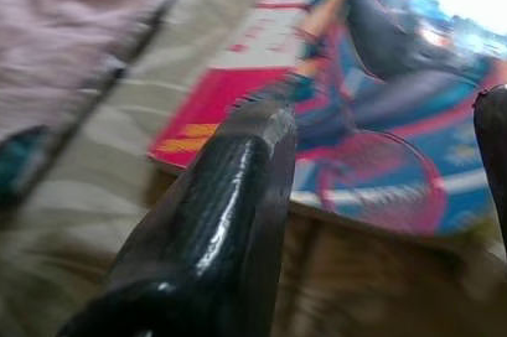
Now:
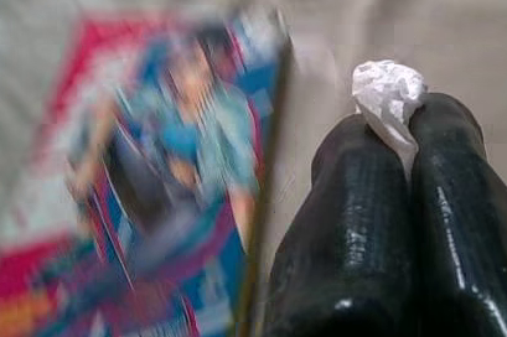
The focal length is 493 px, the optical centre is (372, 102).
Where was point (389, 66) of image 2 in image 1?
moved
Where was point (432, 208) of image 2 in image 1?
on the gripper
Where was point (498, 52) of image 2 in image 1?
out of view
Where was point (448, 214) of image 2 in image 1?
on the gripper
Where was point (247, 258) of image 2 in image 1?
out of view
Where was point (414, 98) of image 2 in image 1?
moved
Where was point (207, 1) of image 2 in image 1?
out of view
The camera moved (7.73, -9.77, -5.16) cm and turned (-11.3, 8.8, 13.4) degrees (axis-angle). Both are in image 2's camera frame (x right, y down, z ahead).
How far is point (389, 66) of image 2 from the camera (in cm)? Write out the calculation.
In image 1: it moved, so can't triangulate
Depth by eye ≈ 8.9 cm
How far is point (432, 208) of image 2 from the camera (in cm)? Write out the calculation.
In image 1: it moves with the camera, so can't triangulate
Depth by eye ≈ 6.1 cm
